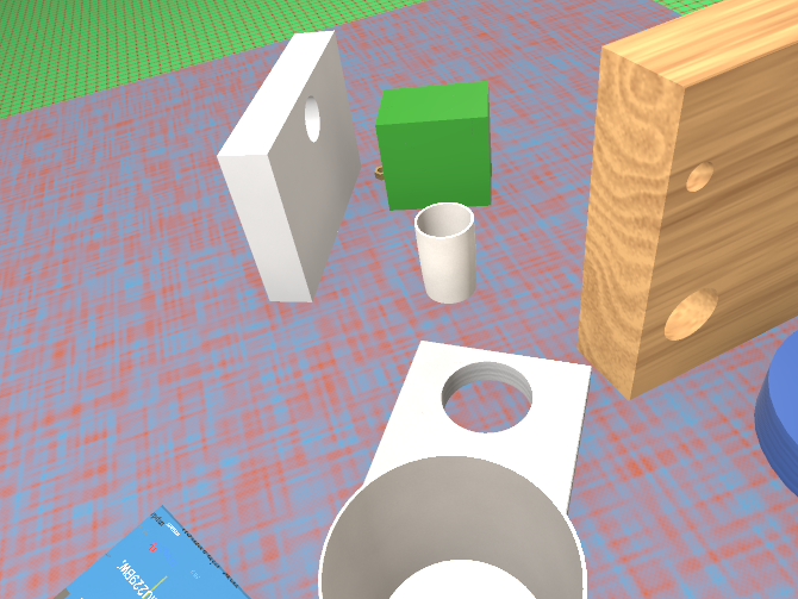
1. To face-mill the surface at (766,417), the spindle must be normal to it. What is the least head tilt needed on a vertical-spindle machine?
about 90 deg
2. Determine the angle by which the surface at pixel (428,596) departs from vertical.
about 90 deg
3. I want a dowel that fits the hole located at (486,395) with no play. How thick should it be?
about 0.041 m
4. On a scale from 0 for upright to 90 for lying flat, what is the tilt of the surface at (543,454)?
about 90 deg
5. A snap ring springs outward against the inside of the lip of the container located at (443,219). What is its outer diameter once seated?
about 0.028 m
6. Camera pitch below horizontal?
about 43 deg
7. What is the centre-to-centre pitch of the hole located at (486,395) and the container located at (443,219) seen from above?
about 0.091 m
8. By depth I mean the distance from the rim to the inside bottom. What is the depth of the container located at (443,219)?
about 0.043 m
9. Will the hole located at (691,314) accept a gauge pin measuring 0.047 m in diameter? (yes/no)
no
